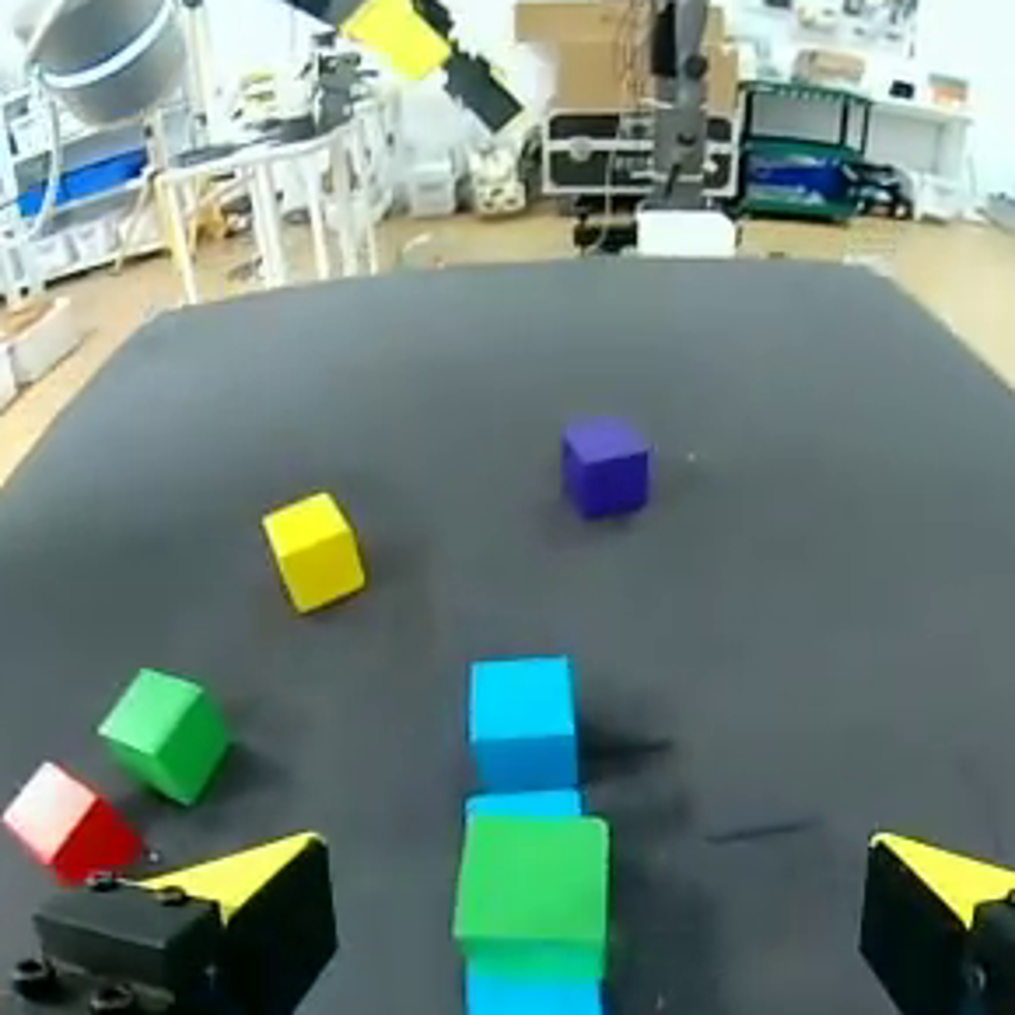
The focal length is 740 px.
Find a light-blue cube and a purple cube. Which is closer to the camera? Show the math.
Light-blue cube: at (519, 698), depth ≈ 21.5 cm
Purple cube: at (607, 456), depth ≈ 30.9 cm
Depths: 21.5 < 30.9
Answer: light-blue cube
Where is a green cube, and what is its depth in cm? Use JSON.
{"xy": [162, 733], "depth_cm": 19.8}
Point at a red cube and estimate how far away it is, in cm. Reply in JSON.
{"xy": [61, 820], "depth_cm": 16.9}
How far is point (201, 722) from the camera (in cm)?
21.3
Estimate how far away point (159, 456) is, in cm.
36.8
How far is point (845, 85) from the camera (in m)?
3.410
